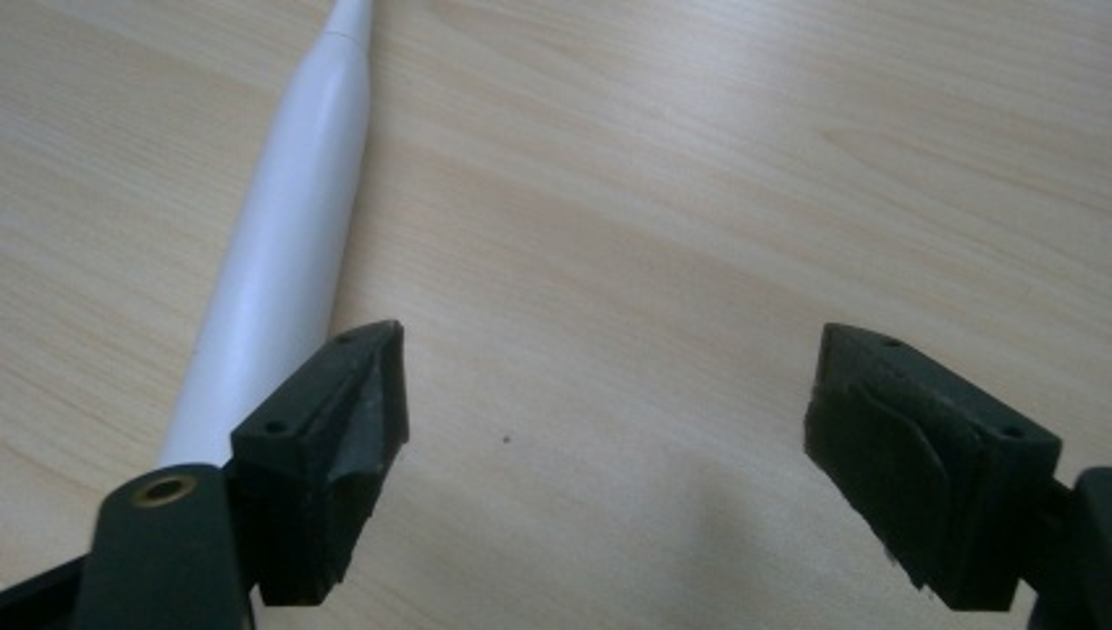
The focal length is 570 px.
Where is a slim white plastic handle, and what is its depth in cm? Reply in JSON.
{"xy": [263, 332], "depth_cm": 12.3}
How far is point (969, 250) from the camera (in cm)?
16.6
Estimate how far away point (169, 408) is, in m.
0.134
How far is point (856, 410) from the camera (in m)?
0.082
